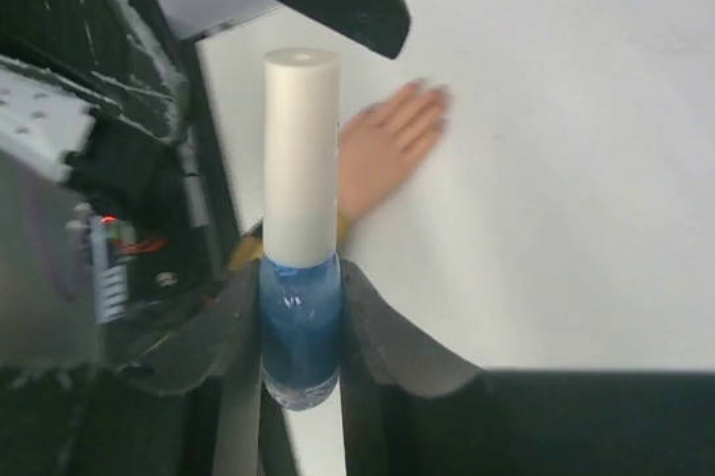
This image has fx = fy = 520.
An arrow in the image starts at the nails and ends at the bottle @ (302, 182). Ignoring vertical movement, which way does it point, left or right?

left

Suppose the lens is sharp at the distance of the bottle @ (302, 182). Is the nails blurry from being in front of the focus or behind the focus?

behind the focus

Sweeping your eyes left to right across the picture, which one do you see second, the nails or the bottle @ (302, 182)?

the nails

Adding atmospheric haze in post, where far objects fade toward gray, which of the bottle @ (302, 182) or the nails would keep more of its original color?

the bottle

